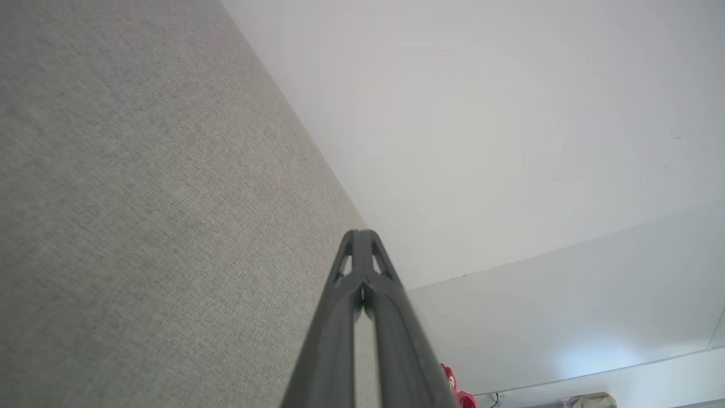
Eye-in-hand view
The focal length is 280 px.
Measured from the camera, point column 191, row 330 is 0.157 m away.
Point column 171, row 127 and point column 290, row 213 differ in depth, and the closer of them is point column 171, row 127.
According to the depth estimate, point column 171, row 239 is 0.163 m from the camera.
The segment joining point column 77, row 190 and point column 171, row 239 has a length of 0.051 m.
